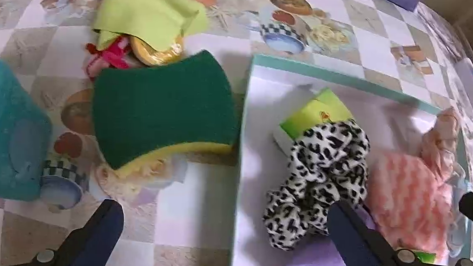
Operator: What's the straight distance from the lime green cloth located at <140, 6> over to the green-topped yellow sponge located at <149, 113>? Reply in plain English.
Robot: ~9.4 cm
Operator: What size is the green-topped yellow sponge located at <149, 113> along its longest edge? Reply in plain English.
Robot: Roughly 9.7 cm.
